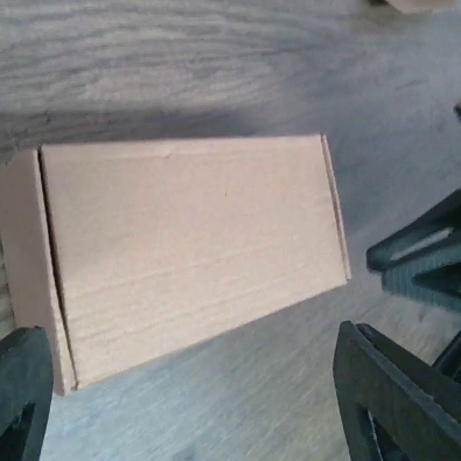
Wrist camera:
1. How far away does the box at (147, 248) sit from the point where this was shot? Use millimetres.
~189 mm
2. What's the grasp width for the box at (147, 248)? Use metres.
~0.088 m
